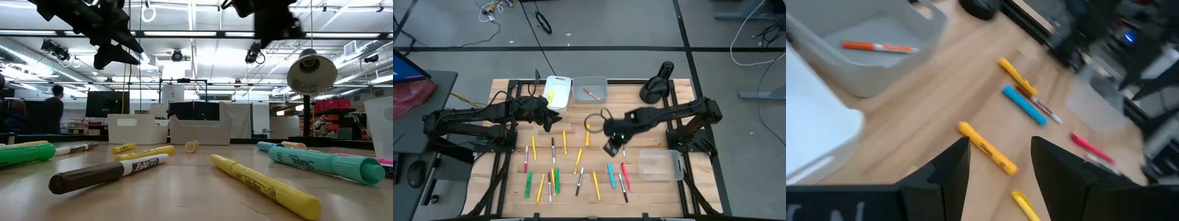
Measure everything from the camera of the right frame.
Question: How far away along the pointing direction is the orange marker @ (878, 45) from the gripper fingertips? Roughly is fine.
Answer: 26 cm

Question: What is the two-direction offset between the gripper axis and the orange marker @ (878, 45)? Roughly is fine.
Answer: 19 cm to the left; 5 cm up

